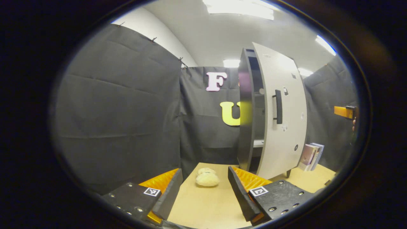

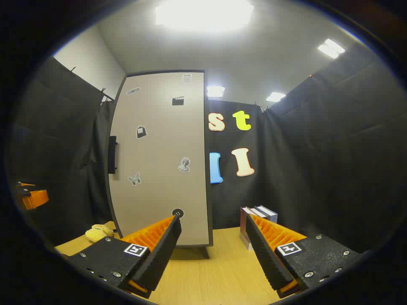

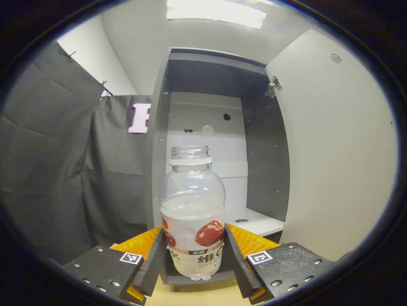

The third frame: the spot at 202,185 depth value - 0.10 m.
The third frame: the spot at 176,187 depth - 0.10 m.
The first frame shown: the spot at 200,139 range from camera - 0.89 m.
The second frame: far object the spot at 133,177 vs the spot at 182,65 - The spot at 182,65.
